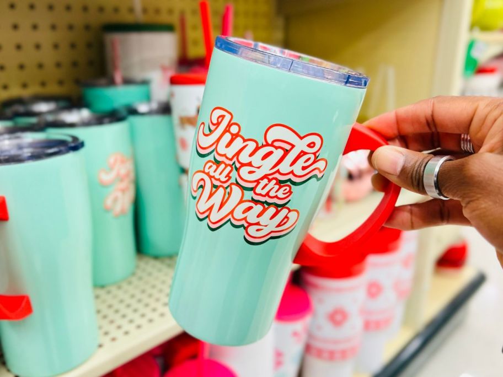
Sanity check: how long is the clear plastic lid at (291, 62) really? No need to be exact. Reply in plain English. My estimate is 11 cm.
closer to camera: the clear plastic lid at (291, 62) or the black tumbler lid at (79, 118)? Reply in plain English. It looks like the clear plastic lid is nearer.
Estimate depth: the red straw at (183, 36). No need to be exact. Reply in plain English. 81 cm.
What would a ruler say the black tumbler lid at (79, 118) is, lengthwise? No need to be exact. Reply in plain English. Approximately 8 cm.
